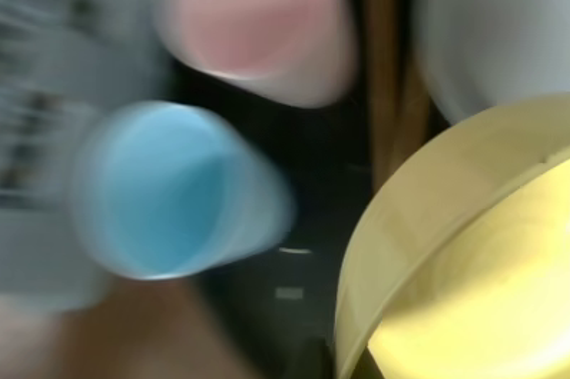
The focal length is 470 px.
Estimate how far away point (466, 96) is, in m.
0.25
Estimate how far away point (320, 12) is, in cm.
19.1
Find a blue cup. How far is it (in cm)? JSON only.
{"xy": [182, 200], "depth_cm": 23.4}
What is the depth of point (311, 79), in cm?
22.5
